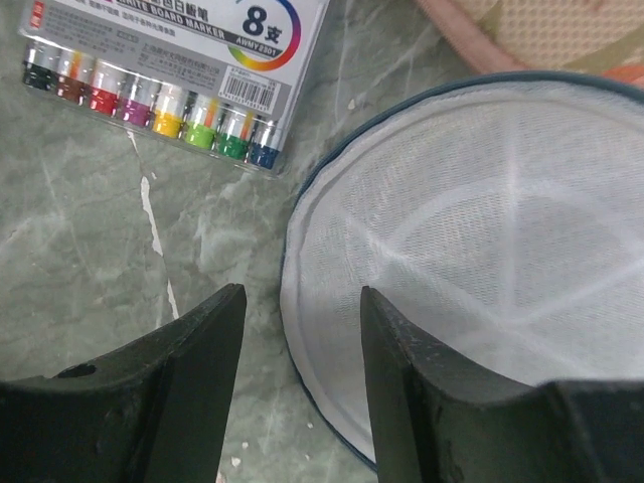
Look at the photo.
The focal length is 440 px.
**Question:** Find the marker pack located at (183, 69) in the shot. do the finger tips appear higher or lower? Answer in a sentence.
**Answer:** In the shot, the finger tips appear lower than the marker pack located at (183, 69).

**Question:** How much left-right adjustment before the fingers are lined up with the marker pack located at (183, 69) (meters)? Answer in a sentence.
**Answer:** The horizontal offset in the image from the tool tip to the marker pack located at (183, 69) is 0.041 meters left.

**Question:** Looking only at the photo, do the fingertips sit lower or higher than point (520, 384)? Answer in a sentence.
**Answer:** In the photo, the fingertips appear higher than point (520, 384).

